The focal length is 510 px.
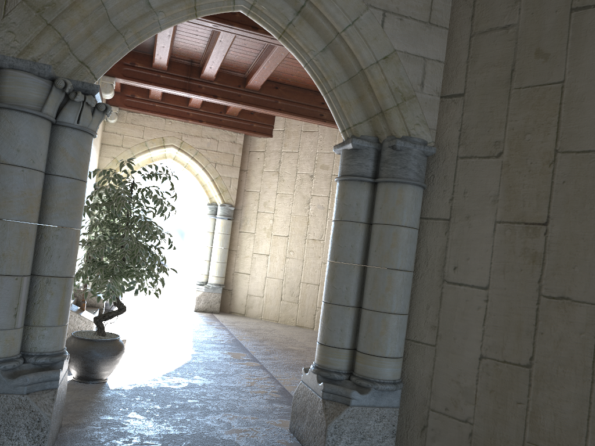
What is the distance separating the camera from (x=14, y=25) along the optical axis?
7.14ft

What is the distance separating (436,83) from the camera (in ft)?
9.18

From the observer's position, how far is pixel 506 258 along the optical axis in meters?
2.53

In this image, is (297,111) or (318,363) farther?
(297,111)

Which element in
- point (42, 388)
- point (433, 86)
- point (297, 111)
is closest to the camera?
point (42, 388)

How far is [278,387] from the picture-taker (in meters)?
4.14

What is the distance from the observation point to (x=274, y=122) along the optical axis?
27.4 feet

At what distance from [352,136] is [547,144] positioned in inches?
38.7

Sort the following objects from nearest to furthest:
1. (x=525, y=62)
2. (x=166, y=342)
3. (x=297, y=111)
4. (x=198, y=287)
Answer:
(x=525, y=62)
(x=166, y=342)
(x=297, y=111)
(x=198, y=287)

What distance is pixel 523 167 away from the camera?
8.27 feet

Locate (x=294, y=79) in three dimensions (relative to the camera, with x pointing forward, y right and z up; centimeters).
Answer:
(666, -3, 216)

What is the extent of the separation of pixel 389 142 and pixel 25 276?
6.21ft

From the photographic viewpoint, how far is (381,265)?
2728 millimetres

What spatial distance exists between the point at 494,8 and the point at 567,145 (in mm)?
878

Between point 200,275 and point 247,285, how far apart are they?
2.53 ft

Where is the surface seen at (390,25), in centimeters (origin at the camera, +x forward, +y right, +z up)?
(271, 49, 117)

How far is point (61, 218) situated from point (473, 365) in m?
2.12

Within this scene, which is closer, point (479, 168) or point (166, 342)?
point (479, 168)

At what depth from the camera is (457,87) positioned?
9.23 feet

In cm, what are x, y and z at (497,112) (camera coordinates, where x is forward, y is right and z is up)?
(264, 103, 69)

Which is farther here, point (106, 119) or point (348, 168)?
point (106, 119)

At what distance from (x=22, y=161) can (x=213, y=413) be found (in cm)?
190

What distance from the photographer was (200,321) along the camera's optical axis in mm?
7180
